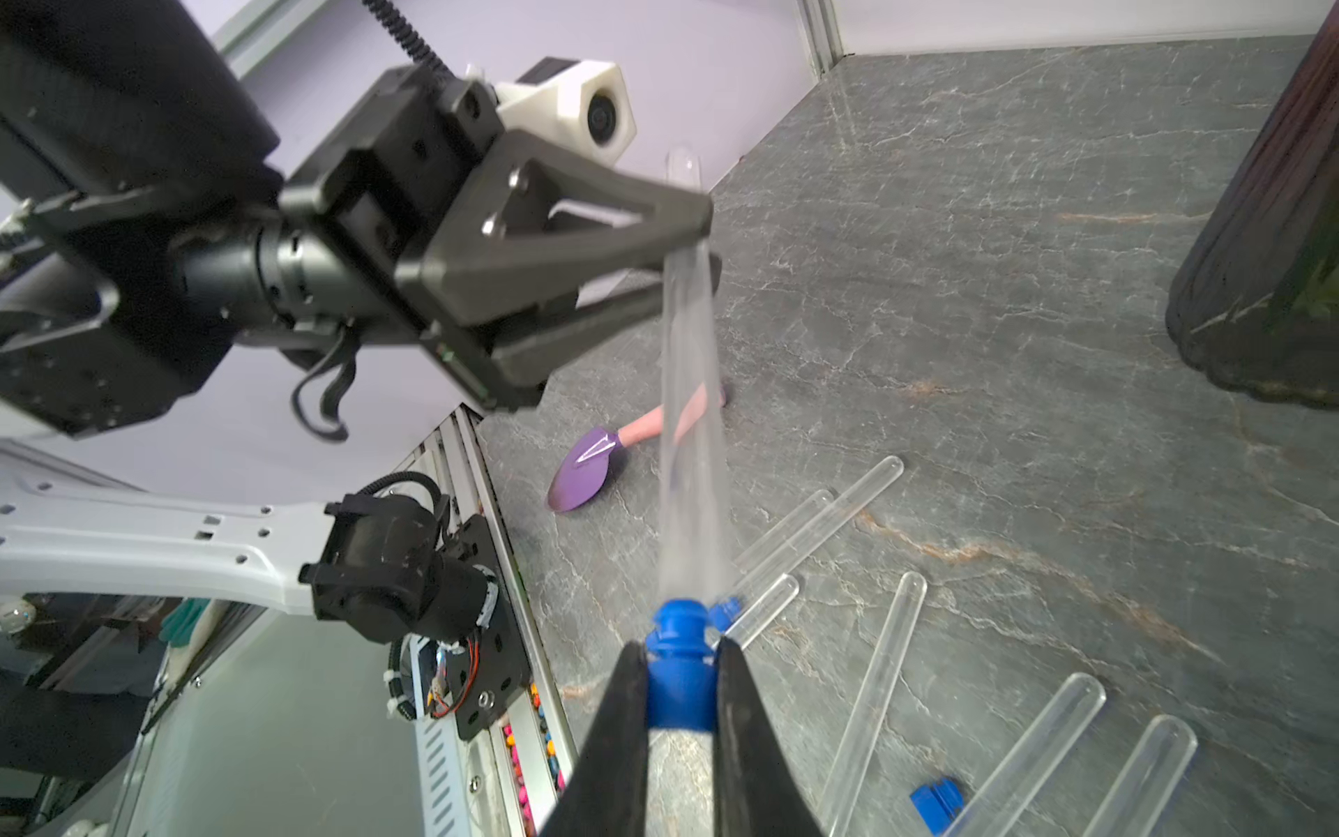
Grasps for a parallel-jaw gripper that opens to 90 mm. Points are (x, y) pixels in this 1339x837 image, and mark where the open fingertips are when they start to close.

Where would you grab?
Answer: [[865, 621], [932, 658]]

